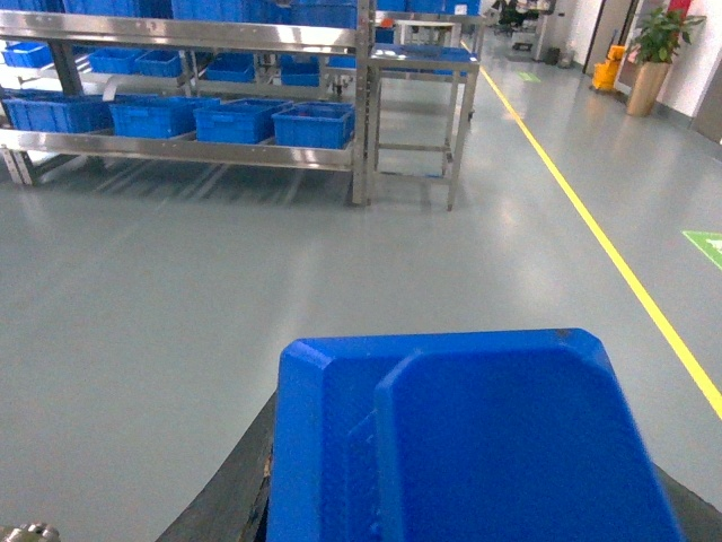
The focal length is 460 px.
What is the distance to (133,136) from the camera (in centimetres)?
238.1

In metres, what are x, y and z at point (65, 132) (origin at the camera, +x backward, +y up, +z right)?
(-2.300, 0.757, -1.545)

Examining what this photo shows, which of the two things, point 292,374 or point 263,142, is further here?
point 263,142

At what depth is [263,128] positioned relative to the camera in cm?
244.0

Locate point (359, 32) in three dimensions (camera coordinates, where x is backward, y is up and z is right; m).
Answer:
(-2.075, 1.142, -0.054)

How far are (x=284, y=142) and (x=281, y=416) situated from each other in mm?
2383

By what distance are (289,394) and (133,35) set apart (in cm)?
248.1

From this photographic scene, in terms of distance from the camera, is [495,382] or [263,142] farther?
[263,142]

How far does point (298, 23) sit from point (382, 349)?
107.32 inches

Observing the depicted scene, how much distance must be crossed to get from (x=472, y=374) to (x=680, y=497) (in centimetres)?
3.9

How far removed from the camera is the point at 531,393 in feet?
0.208

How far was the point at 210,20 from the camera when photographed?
6.635ft

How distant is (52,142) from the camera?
2.325 metres

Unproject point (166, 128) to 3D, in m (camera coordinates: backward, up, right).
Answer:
(-2.367, 0.802, -1.065)

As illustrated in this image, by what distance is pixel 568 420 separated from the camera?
0.062 meters

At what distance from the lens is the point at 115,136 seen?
2358mm

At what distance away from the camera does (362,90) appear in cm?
221.6

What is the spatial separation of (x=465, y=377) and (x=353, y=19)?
2.685 m

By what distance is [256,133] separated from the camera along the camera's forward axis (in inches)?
92.85

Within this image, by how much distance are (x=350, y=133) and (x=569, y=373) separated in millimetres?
2576

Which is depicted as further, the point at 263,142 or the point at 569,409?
the point at 263,142
